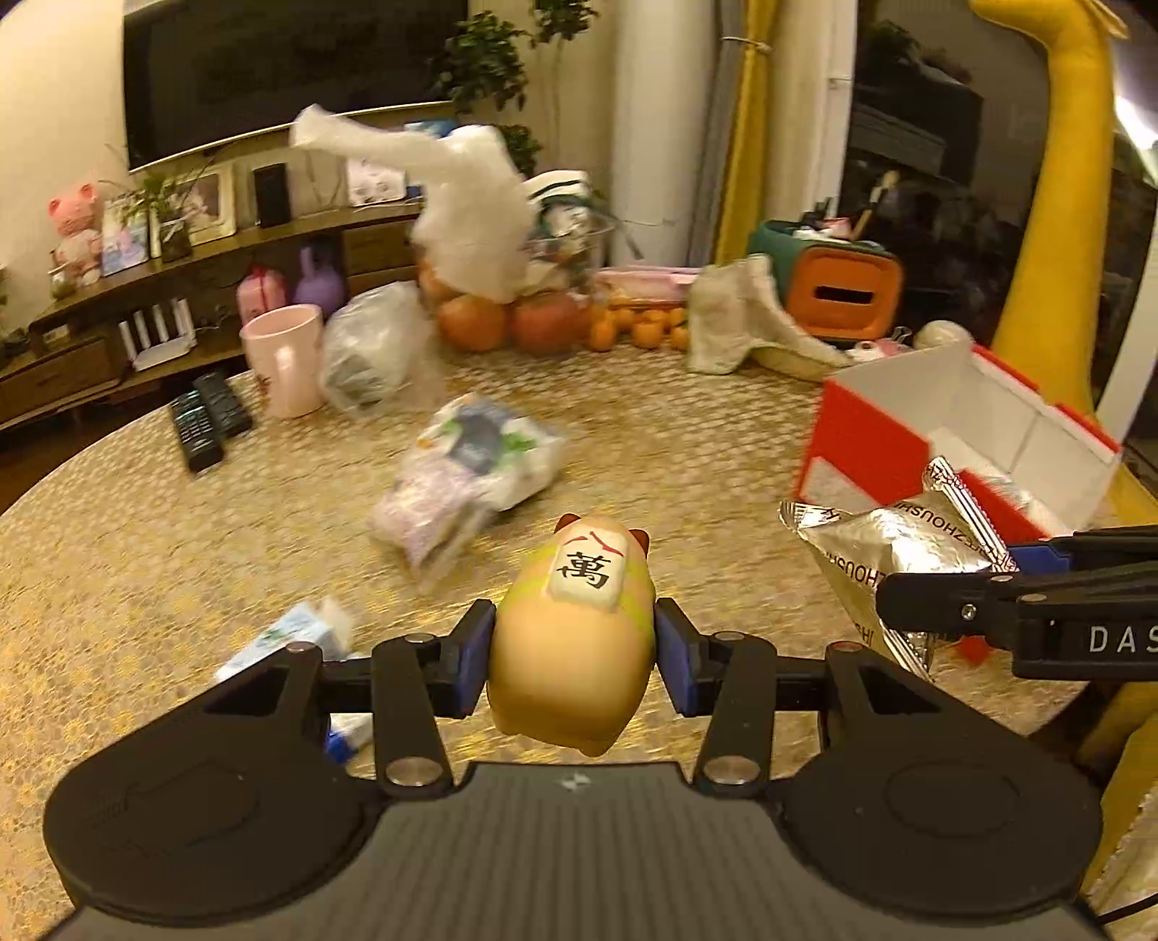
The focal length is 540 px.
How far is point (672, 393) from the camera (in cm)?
54.2
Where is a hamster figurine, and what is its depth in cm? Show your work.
Position in the image: (572, 638)
Endpoints: (499, 610), (654, 652)
Apparent span = sqrt((654 - 499)^2 + (652 - 610)^2) = 161 px
Physical span: about 4.0 cm
Distance from the camera = focal length * physical span / apparent span = 540 * 4.0 / 161 = 13.4 cm
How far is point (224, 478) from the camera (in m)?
0.416
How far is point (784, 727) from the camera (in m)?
0.257
